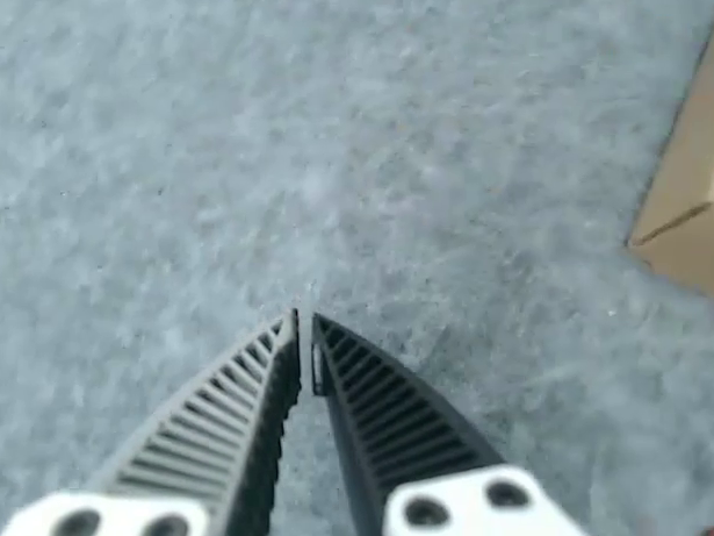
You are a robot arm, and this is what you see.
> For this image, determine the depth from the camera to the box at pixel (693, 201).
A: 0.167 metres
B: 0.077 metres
A
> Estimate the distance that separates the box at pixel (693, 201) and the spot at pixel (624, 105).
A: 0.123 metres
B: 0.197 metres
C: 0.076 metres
C
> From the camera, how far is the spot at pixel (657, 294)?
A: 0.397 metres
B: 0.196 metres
B
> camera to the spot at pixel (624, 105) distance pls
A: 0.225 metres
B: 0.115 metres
A
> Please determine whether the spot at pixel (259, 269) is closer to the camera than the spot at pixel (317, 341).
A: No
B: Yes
A
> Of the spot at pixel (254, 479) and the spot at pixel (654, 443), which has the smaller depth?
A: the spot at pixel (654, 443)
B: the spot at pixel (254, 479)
B
